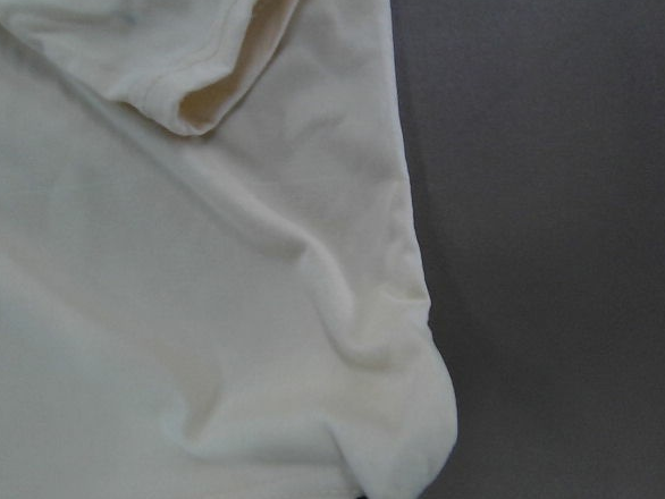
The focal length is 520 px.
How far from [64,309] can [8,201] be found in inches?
1.79

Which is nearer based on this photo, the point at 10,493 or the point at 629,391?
the point at 629,391

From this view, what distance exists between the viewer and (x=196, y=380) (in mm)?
192

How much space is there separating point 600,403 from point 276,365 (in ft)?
0.38

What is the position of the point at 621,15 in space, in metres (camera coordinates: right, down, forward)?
(0.098, -0.080, 0.176)

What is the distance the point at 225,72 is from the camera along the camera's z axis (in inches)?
6.95

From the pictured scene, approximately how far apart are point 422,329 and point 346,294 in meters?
0.03

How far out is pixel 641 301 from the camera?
17.9cm

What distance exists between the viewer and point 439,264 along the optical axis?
18.6cm

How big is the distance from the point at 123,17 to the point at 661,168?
0.19 metres

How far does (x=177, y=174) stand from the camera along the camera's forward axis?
0.622ft

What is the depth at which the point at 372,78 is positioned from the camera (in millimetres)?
183

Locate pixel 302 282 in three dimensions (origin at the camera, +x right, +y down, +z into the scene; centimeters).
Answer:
(-1.1, 1.2, 18.6)

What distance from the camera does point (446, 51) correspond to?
18.2cm

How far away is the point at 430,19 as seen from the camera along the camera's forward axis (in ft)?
0.60

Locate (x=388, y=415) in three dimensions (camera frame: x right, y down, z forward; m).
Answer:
(0.018, 0.054, 0.171)

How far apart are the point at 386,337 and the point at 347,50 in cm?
10.0

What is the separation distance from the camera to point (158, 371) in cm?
19.4

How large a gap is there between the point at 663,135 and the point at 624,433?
0.340 feet
